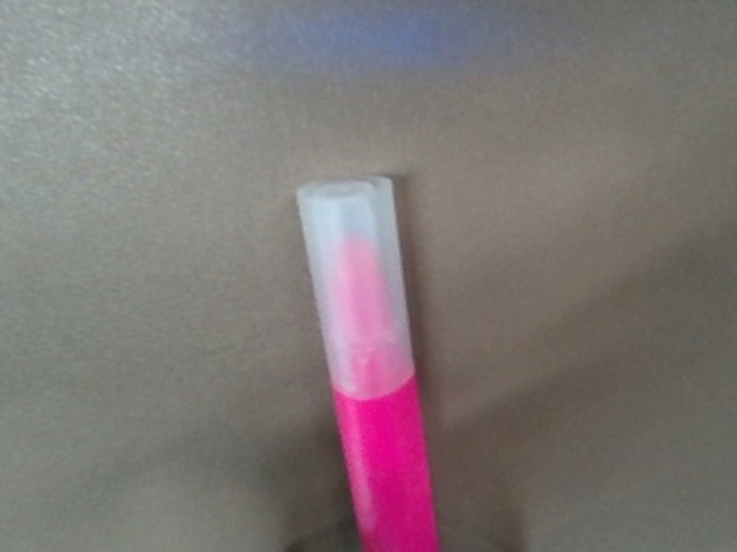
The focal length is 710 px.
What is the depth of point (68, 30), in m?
0.108
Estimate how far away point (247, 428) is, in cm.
13.9
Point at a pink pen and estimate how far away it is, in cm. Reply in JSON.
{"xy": [346, 216], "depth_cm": 11.4}
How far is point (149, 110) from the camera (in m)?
0.114
